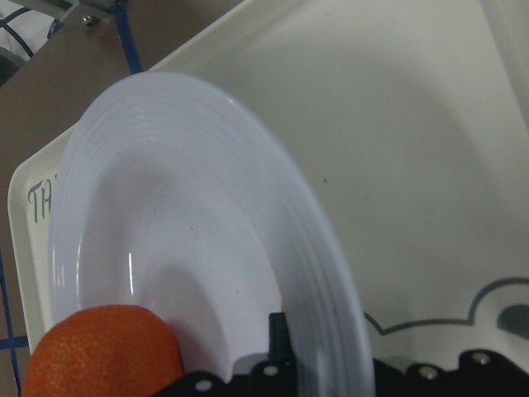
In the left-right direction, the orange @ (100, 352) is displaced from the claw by 8.2 cm to the left.
